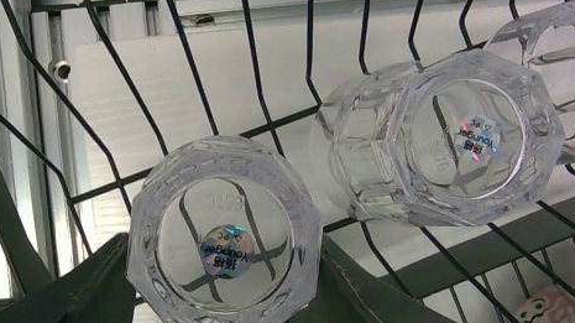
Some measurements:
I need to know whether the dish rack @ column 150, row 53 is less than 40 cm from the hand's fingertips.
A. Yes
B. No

A

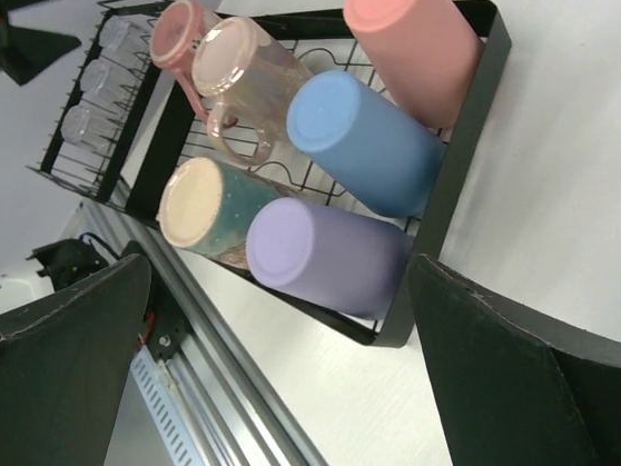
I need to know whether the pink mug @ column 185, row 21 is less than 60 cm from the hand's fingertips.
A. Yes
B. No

A

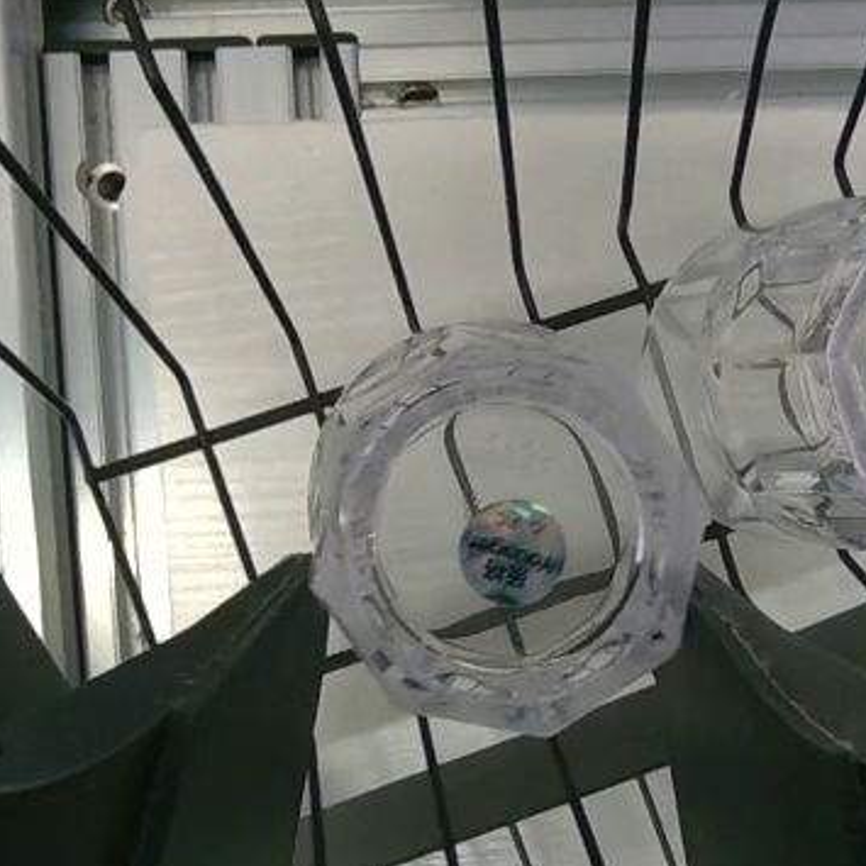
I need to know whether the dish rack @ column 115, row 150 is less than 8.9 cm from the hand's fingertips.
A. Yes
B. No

B

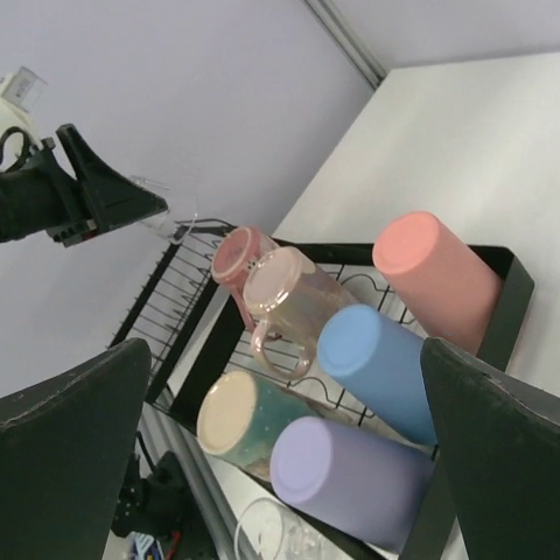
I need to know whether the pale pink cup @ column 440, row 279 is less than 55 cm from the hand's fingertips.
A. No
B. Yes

B

